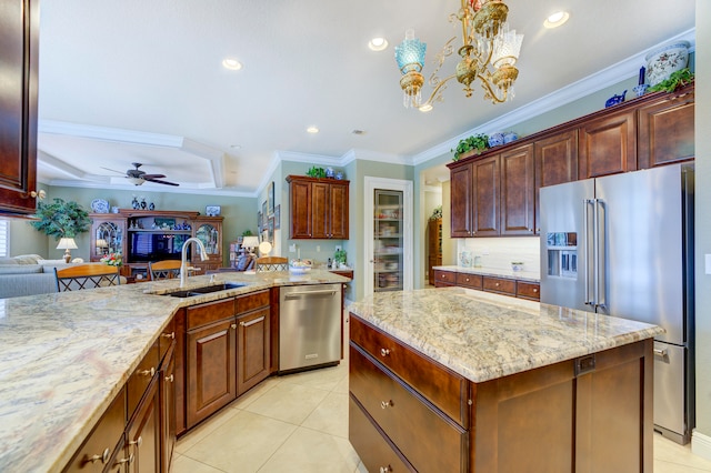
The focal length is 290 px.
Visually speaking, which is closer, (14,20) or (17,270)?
(14,20)

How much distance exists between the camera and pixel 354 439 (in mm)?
1617

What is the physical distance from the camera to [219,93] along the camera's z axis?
315cm

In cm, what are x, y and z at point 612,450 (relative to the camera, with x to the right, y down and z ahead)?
(99, 82, 114)

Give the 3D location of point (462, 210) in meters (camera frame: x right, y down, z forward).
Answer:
(1.46, -0.36, 4.02)

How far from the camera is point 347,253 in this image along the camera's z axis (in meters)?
5.36

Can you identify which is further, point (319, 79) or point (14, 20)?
point (319, 79)

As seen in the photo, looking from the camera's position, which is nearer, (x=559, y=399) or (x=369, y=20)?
(x=559, y=399)

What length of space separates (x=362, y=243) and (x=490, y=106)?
2754 millimetres

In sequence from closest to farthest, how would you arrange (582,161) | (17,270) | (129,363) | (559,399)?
(129,363) < (559,399) < (582,161) < (17,270)

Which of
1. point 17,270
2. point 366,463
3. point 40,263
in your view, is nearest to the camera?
point 366,463

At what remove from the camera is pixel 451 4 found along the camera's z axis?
196 centimetres

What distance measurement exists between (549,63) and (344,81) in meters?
1.84

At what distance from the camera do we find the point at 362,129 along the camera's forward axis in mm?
4102

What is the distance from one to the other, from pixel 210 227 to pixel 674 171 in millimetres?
8981

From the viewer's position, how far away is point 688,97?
207 centimetres

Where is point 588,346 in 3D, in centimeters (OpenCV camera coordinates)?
(81, 39, 103)

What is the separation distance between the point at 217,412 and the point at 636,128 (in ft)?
12.7

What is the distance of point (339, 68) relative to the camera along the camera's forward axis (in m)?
2.66

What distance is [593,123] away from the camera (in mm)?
2605

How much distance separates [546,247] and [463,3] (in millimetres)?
2042

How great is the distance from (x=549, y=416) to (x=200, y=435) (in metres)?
2.03

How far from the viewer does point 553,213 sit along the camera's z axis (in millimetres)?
2590
